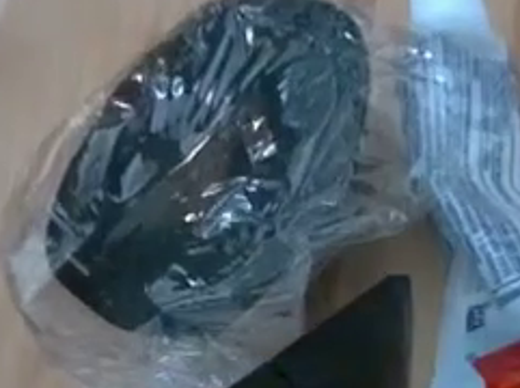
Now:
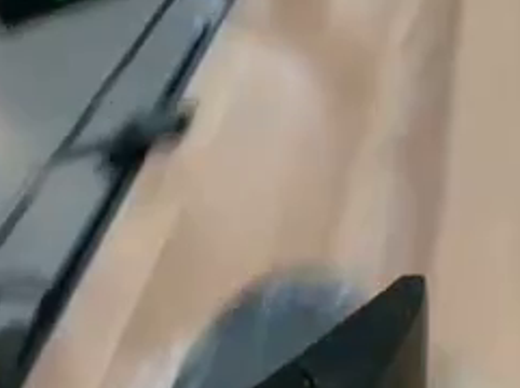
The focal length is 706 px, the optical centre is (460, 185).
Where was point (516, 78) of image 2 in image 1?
out of view
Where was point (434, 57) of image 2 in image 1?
out of view
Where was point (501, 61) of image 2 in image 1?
out of view
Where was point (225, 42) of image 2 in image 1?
out of view
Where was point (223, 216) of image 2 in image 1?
out of view
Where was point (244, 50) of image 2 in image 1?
out of view
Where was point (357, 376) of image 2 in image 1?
on the gripper
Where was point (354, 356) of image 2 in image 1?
on the gripper
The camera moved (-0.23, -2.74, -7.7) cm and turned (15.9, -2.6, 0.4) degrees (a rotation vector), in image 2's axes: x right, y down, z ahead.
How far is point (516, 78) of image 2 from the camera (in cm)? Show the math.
In image 1: out of view, so can't triangulate
Depth ≈ 34.7 cm
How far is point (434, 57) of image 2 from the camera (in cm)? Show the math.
In image 1: out of view, so can't triangulate
Depth ≈ 38.9 cm
